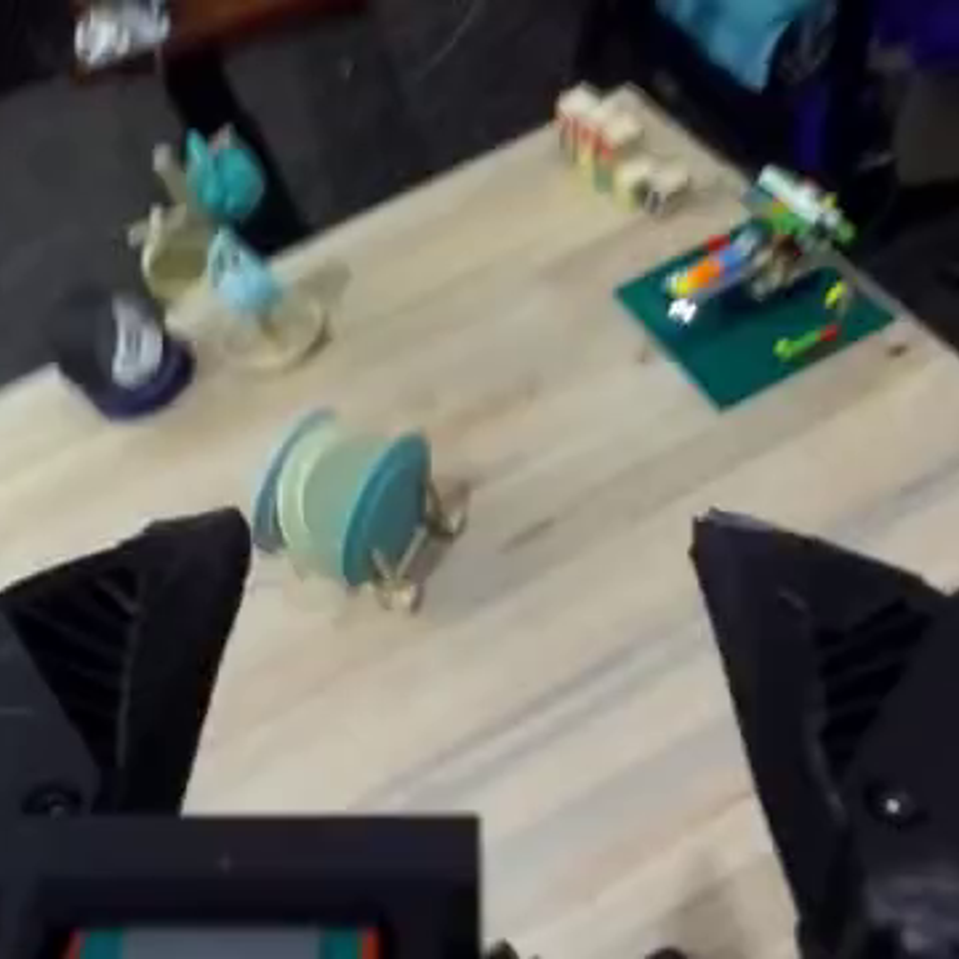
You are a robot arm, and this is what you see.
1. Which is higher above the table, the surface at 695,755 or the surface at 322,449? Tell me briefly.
The surface at 322,449 is higher.
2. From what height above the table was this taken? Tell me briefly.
It's 59.0 cm up.
